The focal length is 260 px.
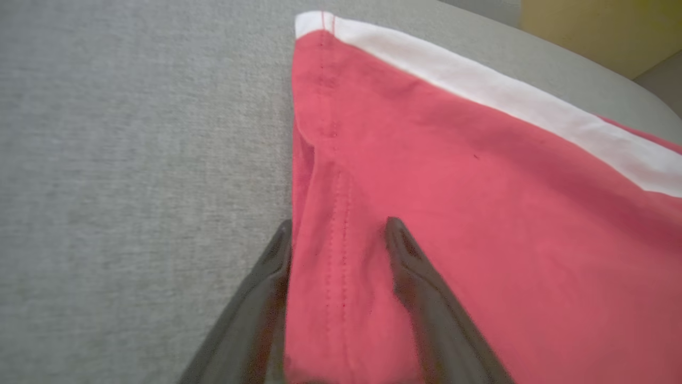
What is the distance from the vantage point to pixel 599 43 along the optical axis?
44.2 centimetres

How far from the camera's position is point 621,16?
1.300 feet

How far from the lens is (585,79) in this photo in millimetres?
271

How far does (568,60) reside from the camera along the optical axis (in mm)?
273

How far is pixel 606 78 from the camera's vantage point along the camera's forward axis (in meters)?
0.295

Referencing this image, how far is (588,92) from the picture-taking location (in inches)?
10.29

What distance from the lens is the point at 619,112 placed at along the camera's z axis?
0.268 meters
